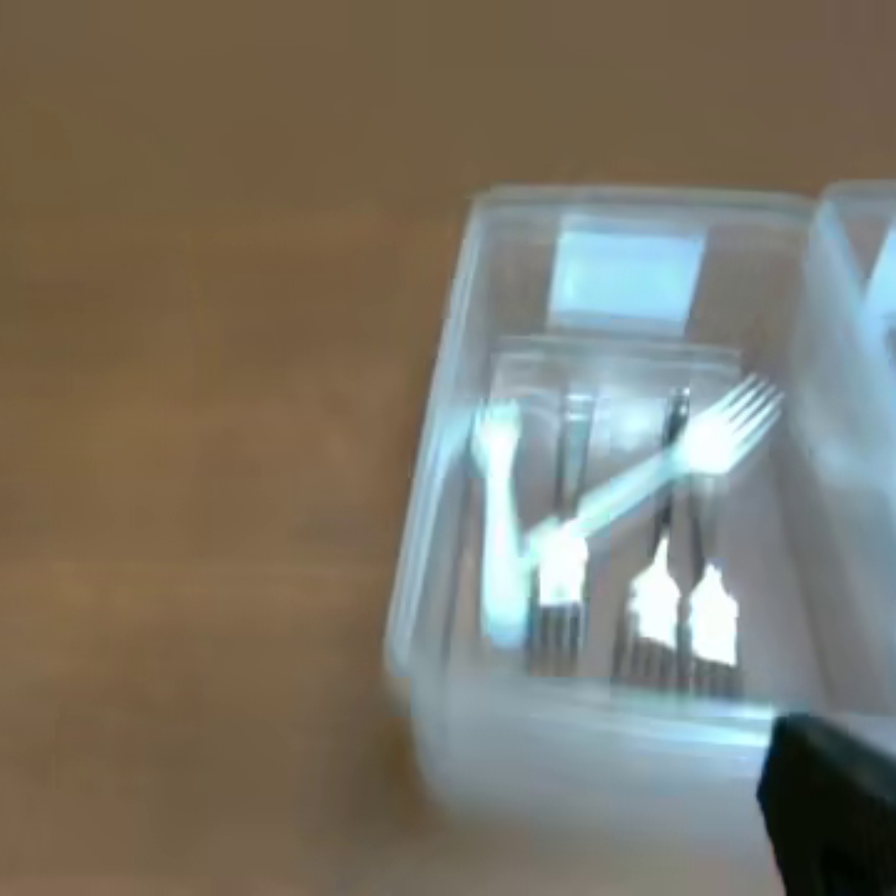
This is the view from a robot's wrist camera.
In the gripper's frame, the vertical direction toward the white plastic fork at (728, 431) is down.
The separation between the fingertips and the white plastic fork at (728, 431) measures 407 mm.
